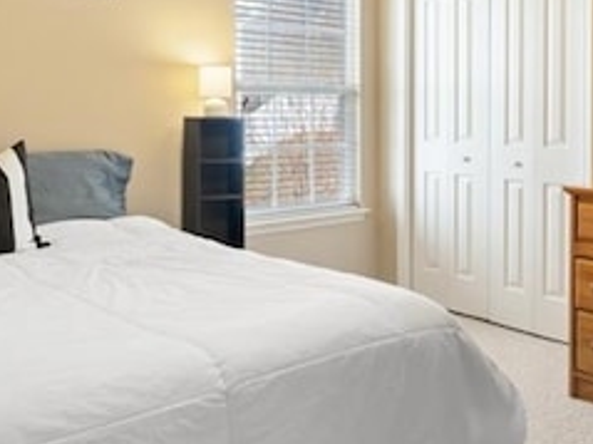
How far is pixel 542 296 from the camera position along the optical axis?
391 cm

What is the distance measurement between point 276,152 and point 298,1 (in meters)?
0.93

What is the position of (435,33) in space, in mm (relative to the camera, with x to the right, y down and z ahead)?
(864, -1162, 4290)

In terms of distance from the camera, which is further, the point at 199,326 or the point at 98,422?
the point at 199,326

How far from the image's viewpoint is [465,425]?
6.54 ft

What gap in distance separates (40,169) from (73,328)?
5.51 ft

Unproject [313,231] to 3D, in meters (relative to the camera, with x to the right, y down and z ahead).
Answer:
(0.13, 0.04, 4.45)

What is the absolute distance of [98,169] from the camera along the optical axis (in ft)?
11.3

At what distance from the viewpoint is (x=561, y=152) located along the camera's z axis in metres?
3.68

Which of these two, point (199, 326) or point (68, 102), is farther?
point (68, 102)

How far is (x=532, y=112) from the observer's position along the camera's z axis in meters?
3.79

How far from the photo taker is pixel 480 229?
4.20 meters

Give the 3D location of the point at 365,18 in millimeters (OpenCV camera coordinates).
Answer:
(458, -1315, 4531)

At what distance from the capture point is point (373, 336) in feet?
6.03

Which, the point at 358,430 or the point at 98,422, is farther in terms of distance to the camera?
the point at 358,430

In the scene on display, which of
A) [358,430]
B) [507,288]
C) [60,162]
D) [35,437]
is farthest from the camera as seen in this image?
[507,288]

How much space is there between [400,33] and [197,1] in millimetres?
1318

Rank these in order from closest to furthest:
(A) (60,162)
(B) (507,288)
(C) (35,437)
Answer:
(C) (35,437), (A) (60,162), (B) (507,288)

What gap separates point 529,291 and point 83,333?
2829 millimetres

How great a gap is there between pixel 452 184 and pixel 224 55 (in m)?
1.55

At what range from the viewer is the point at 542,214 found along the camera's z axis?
12.6ft

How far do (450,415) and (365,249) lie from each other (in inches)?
110

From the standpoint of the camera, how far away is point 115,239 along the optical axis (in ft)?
9.90
